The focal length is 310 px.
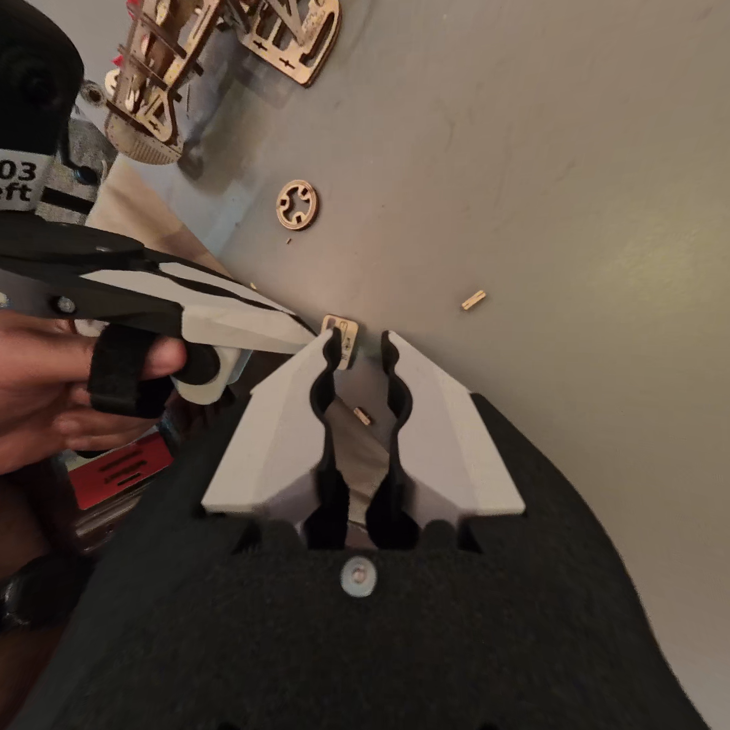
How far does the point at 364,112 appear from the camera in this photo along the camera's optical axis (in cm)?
15.0

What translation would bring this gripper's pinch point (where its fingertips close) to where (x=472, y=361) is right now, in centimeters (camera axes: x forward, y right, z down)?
(-1.1, 5.1, 1.3)

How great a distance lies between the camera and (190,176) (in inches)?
7.65

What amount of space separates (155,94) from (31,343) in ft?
0.459

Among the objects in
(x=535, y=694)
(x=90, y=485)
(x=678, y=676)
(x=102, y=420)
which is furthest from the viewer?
(x=90, y=485)

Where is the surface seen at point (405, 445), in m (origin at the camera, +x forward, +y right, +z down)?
(0.078, 0.010, 0.020)

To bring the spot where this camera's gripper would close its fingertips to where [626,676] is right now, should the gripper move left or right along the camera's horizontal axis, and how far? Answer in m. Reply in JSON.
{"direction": "right", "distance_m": 0.035}

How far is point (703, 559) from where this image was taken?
0.116 metres

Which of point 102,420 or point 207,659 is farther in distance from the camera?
point 102,420

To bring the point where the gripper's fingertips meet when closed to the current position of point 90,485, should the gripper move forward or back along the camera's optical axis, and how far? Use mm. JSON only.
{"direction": "forward", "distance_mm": 40}

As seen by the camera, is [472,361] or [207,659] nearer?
[207,659]

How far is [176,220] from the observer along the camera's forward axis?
0.685 ft

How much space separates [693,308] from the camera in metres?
0.112

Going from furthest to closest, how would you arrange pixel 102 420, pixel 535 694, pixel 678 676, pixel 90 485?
pixel 90 485, pixel 102 420, pixel 678 676, pixel 535 694

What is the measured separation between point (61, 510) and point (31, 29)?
0.227m

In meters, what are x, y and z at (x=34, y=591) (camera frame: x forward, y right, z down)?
(0.147, -0.159, 0.109)

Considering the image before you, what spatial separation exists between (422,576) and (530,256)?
128 millimetres

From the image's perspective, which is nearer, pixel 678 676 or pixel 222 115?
pixel 678 676

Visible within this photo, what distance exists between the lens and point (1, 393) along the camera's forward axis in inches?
5.14

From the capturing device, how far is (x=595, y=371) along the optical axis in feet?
0.408

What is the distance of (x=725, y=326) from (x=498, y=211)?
9.1cm

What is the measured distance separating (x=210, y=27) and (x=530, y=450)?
23.1cm

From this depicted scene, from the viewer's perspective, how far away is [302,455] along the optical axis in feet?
0.245

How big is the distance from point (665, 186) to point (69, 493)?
33.3cm

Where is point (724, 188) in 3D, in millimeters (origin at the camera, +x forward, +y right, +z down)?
(106, 124, -61)

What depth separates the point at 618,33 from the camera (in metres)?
0.112

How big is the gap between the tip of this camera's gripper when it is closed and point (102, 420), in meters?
0.145
